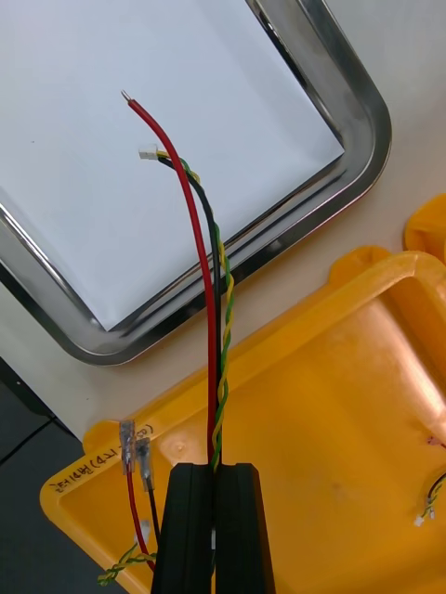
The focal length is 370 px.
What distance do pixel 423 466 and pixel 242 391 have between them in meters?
0.17

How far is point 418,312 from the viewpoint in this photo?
230 millimetres

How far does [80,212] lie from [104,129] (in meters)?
0.06

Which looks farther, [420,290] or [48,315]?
[48,315]

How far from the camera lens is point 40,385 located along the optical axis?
0.31 meters

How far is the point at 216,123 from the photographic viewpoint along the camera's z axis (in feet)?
0.78

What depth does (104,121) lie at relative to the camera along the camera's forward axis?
9.48 inches

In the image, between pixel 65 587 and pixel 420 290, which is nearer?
pixel 420 290

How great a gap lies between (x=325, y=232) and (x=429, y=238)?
6.7 centimetres

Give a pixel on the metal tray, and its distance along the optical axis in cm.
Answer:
(363,121), 21.1 cm

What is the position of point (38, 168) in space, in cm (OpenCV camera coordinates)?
(-12.2, -8.9, 25.2)

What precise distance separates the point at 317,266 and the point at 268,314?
4.9 cm

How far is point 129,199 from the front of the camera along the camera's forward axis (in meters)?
0.25

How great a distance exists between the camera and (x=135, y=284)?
0.27 m

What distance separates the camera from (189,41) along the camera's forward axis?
0.23 m

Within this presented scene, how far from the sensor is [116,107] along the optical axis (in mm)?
238

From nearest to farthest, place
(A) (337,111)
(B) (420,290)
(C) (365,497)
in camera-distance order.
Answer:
(B) (420,290)
(A) (337,111)
(C) (365,497)

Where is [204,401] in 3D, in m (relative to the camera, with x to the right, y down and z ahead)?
(-0.006, 0.065, 0.226)
